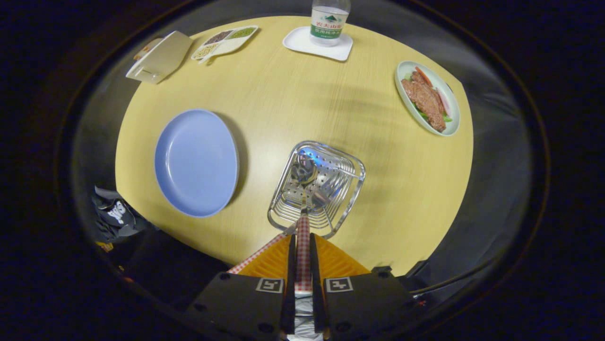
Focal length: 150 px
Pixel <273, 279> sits 0.066 m from the camera.
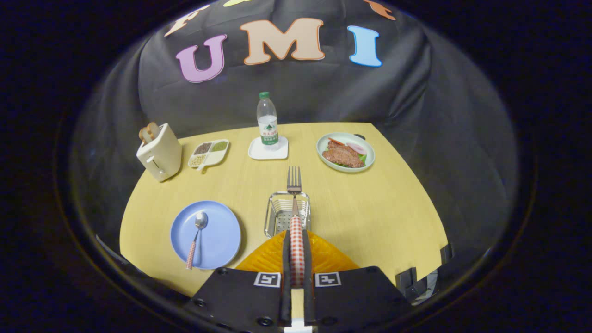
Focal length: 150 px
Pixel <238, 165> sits 0.475 m from the camera.
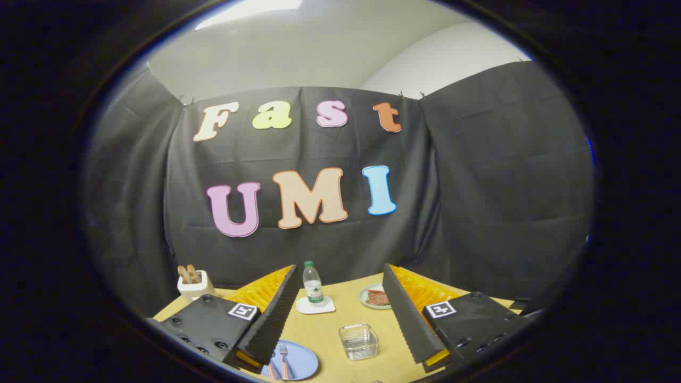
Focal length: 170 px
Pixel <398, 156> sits 1.002 m from the camera.
